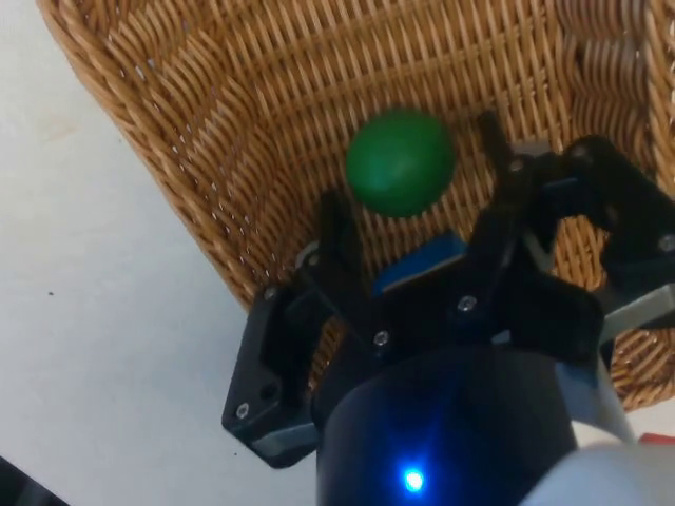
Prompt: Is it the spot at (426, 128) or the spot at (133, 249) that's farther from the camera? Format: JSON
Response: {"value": "spot at (133, 249)"}

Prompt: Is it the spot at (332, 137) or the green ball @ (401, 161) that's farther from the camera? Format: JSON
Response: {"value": "spot at (332, 137)"}

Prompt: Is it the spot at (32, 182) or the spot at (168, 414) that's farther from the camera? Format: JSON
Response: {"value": "spot at (168, 414)"}

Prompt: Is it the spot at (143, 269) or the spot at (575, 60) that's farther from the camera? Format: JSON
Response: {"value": "spot at (143, 269)"}

